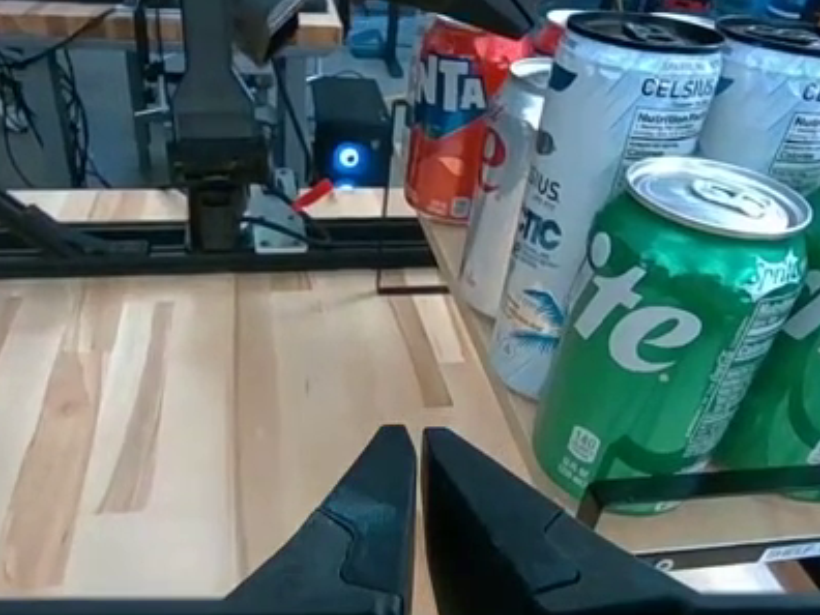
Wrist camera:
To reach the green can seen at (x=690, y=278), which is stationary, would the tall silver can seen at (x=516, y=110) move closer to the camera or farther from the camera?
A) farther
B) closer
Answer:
B) closer
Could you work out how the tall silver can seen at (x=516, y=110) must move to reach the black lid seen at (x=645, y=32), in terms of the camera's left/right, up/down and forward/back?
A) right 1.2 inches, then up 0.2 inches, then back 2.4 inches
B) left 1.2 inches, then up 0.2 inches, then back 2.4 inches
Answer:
A) right 1.2 inches, then up 0.2 inches, then back 2.4 inches
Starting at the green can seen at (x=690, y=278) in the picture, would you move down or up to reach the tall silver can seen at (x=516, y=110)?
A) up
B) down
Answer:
A) up
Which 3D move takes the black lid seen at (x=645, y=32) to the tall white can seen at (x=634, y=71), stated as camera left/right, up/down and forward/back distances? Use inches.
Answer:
Left 0.3 inches, then down 0.7 inches, then back 0.5 inches
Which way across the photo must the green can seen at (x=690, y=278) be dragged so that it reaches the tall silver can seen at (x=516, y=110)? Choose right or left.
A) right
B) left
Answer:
B) left
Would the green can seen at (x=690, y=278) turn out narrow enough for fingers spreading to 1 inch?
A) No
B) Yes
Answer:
A) No
